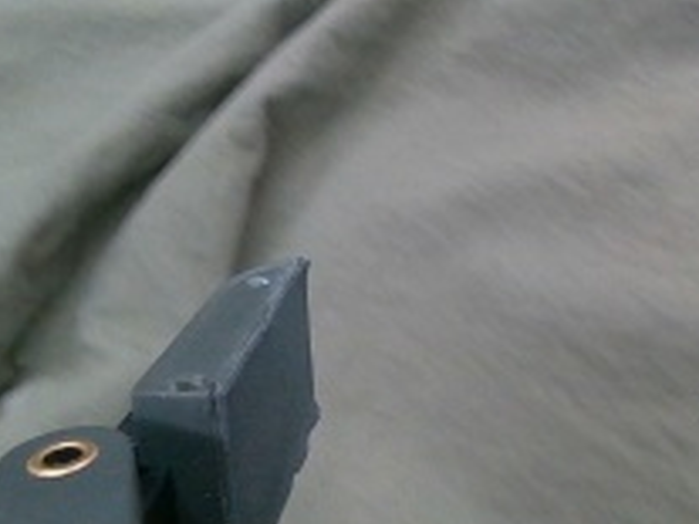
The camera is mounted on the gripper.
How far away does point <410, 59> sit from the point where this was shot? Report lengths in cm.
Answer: 19.9 cm.
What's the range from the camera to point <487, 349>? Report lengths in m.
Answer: 0.160 m.
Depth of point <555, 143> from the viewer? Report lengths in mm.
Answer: 180 mm.
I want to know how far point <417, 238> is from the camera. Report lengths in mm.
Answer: 176 mm.
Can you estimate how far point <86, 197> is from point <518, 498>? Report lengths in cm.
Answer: 11.9 cm.
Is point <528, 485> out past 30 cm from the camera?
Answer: No.
